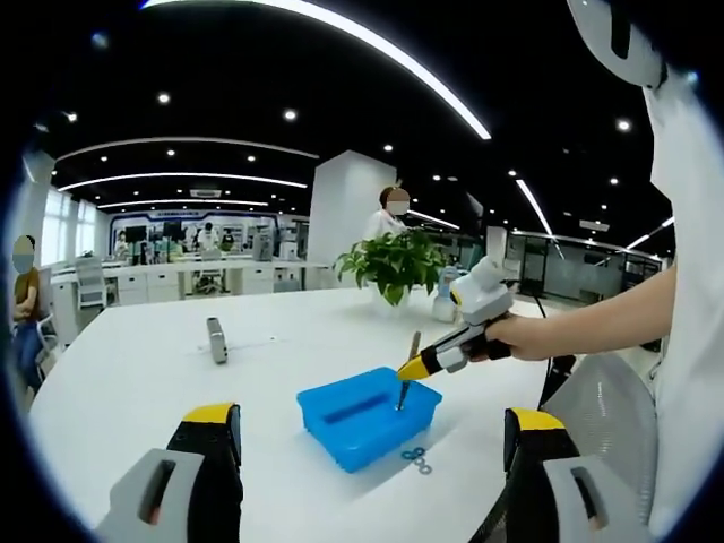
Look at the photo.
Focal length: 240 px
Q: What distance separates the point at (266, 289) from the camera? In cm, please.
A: 256.6 centimetres
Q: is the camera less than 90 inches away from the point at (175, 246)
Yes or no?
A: no
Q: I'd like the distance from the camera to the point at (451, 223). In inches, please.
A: 186.6 inches
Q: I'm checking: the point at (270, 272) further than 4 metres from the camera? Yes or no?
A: no
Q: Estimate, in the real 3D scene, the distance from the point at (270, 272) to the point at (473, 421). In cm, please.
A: 267.3 centimetres
